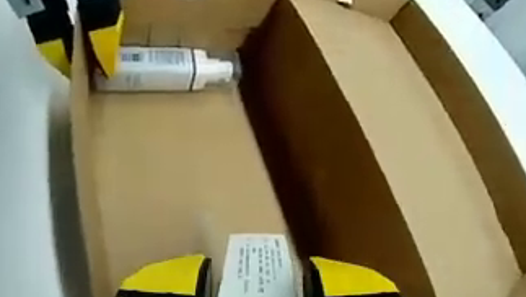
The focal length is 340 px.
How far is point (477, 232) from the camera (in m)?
0.20
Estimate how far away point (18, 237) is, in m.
0.18
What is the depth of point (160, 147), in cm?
25.2
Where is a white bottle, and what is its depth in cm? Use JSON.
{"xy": [144, 67], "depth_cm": 26.0}
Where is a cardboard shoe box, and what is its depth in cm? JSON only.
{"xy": [357, 144], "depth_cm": 20.6}
